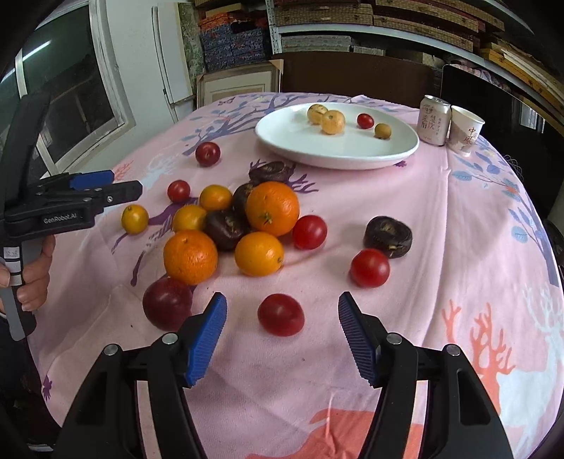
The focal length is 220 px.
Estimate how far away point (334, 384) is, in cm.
11.3
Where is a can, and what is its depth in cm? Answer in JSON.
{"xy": [433, 121], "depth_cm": 27.5}
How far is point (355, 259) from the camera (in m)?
0.15
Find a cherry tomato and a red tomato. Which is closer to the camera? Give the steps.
Cherry tomato: pixel (281, 314), depth ≈ 12.7 cm
Red tomato: pixel (310, 230), depth ≈ 17.3 cm
Depths: 12.7 < 17.3
Closer to the camera: cherry tomato
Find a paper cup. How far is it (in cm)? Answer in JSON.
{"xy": [459, 144], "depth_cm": 27.1}
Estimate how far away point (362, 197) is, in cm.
22.3
